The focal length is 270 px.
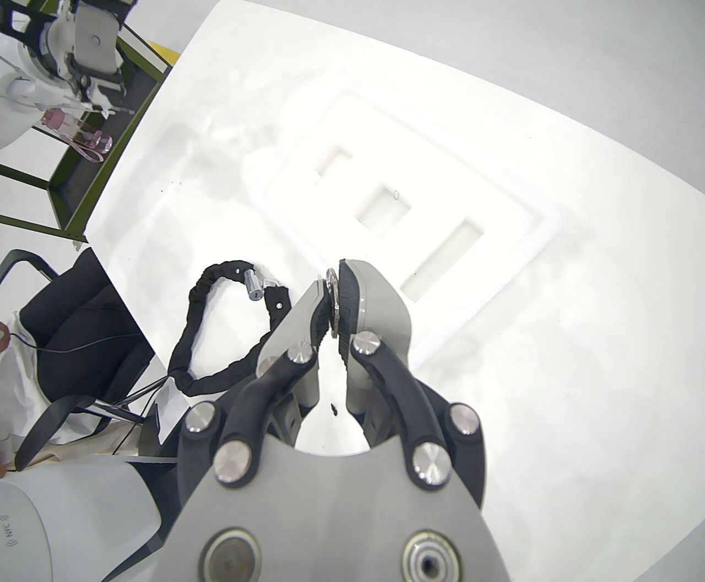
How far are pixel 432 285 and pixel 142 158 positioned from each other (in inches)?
24.40

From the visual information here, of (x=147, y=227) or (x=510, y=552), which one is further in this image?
(x=147, y=227)

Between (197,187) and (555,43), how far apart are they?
1260 millimetres

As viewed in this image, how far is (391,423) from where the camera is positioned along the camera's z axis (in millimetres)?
71

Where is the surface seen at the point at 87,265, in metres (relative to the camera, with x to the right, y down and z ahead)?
(-0.663, -0.048, 0.678)

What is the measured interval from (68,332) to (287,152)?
71.0 centimetres

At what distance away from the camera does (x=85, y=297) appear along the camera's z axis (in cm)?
65.6

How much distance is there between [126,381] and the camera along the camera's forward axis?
27.00 inches

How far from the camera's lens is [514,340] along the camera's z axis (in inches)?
10.23

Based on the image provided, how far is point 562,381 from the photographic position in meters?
0.24

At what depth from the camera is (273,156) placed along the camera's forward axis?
0.40 meters

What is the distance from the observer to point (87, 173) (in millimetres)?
989

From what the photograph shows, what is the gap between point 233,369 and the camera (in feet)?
1.21

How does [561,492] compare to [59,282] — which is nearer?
[561,492]

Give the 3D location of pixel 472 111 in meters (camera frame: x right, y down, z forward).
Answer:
(0.157, -0.201, 0.295)

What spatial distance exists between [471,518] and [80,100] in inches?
16.51

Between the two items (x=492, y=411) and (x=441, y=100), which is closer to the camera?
(x=492, y=411)

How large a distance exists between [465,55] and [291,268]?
1.15m

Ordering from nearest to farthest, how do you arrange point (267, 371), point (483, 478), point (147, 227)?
1. point (483, 478)
2. point (267, 371)
3. point (147, 227)

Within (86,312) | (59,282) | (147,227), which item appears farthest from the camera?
(59,282)

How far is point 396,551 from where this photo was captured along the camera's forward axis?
0.04m

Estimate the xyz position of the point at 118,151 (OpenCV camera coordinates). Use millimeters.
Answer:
(-725, -436, 842)

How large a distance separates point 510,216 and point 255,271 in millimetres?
327
